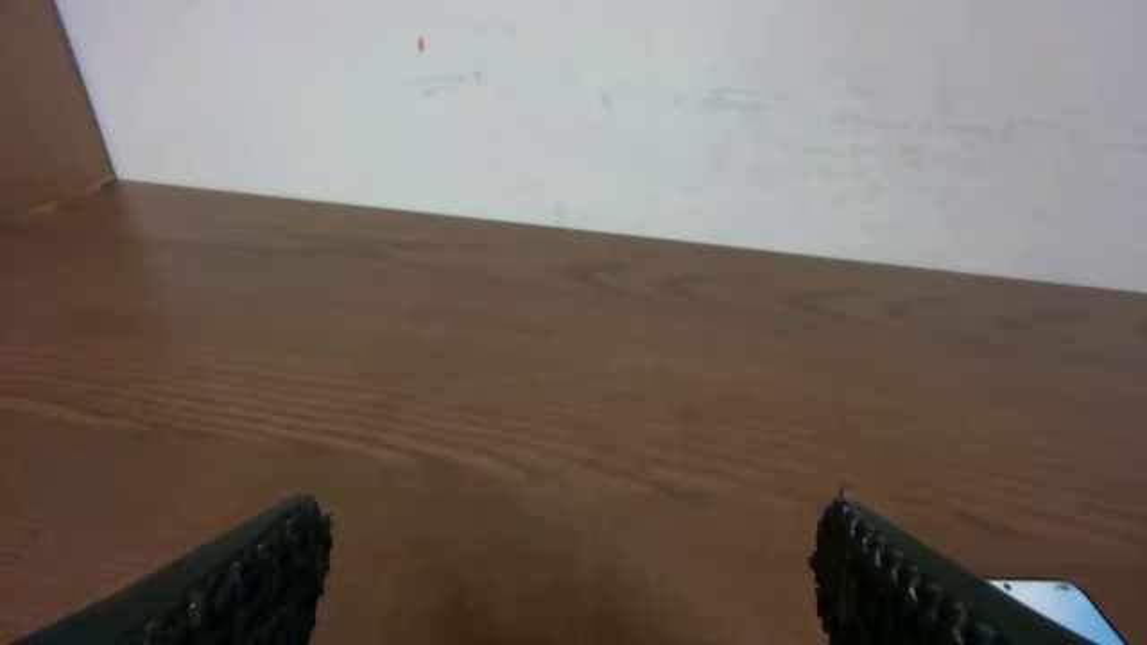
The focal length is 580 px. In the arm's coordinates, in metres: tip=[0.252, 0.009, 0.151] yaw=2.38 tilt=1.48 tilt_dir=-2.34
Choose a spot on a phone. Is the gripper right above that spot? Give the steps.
Phone: pixel (1052, 599)
Going straight down, the gripper lands: below the image
Gap right in the image ≈ 0.245 m
Gap up in the image ≈ 0.105 m
Image right, in the arm's axes = (cos(yaw), sin(yaw)) = (cos(2.38), sin(2.38)) = (-0.724, 0.690)
Image up, in the arm's axes = (-sin(yaw), cos(yaw)) = (-0.690, -0.724)
Move = gap right * image right + gap up * image up = 0.245 * (-0.724, 0.690) + 0.105 * (-0.690, -0.724) = (-0.250, 0.093) m
New position = tip + move = (0.252, 0.009) + (-0.250, 0.093) = (0.002, 0.102) m
Length of the move = sqrt((-0.250)^2 + 0.093^2) = 0.267 m
Lined up (within 0.02 m)? 0.267 >= 0.02, so no
